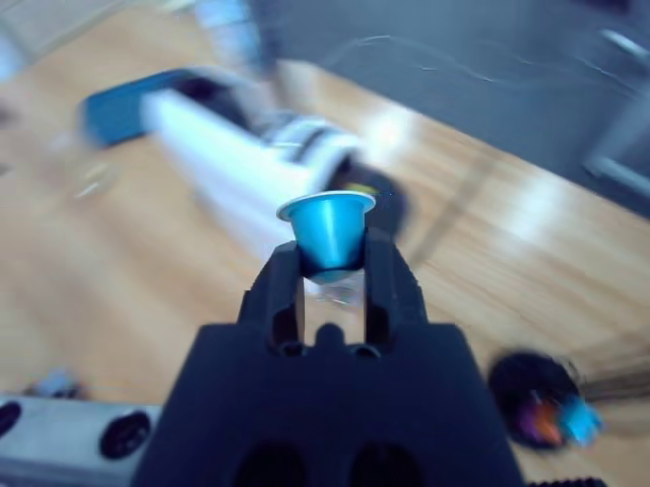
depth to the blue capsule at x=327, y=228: 112 millimeters.
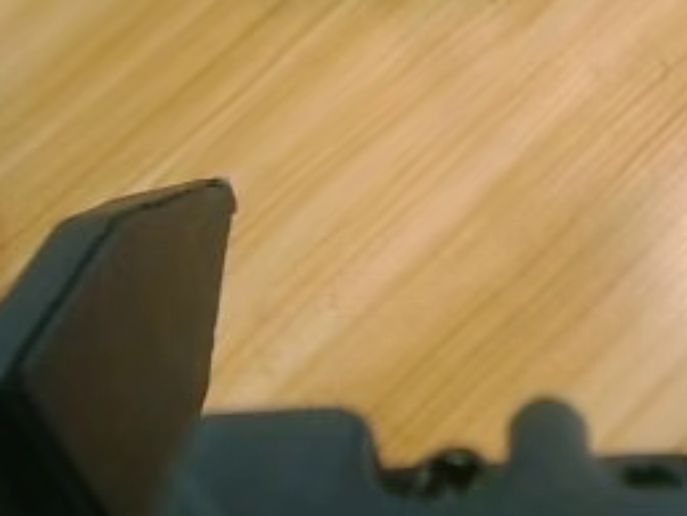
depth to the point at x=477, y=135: 301 millimeters.
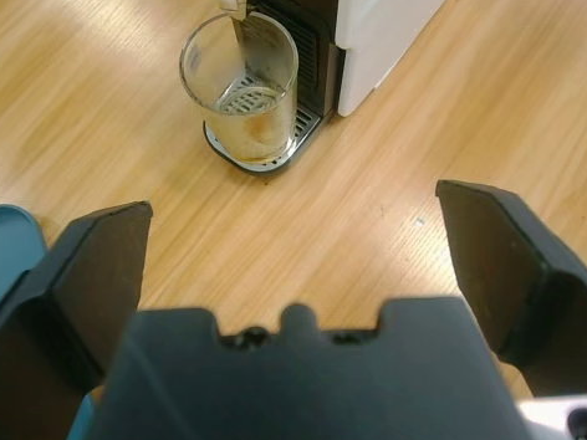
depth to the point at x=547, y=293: 75 millimeters.
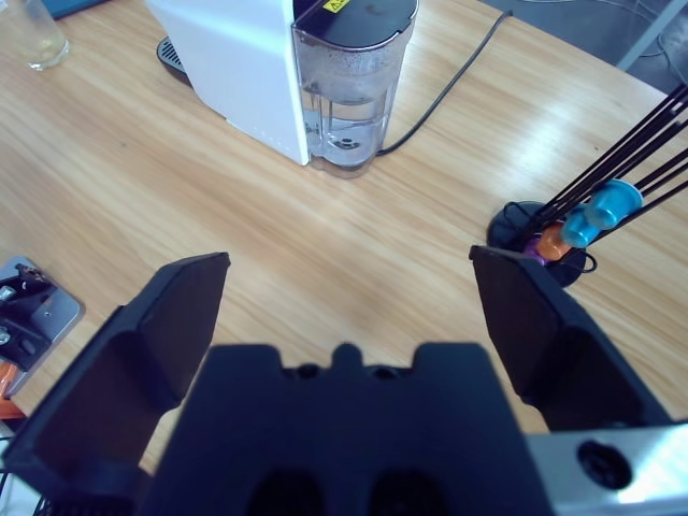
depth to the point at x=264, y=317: 333 millimeters.
